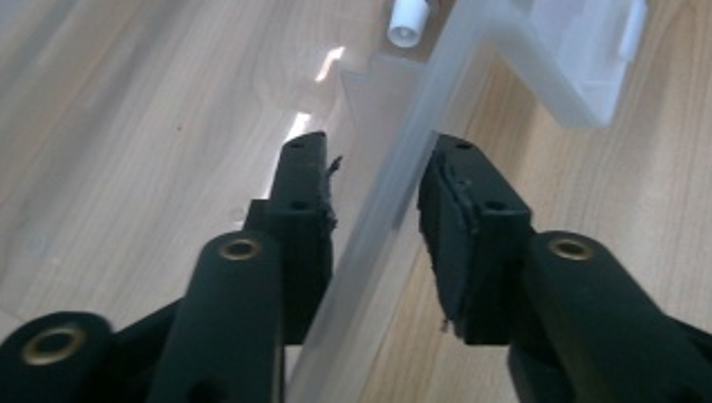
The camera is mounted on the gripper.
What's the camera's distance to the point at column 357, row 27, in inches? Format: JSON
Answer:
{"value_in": 8.6}
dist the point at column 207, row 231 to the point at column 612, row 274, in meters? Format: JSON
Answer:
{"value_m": 0.154}
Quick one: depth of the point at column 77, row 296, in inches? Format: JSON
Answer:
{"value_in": 7.4}
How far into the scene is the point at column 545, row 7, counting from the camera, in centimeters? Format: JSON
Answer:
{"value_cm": 11.6}
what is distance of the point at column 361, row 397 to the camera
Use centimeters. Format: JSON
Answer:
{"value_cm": 16.3}
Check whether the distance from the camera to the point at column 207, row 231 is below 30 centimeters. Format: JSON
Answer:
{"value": true}
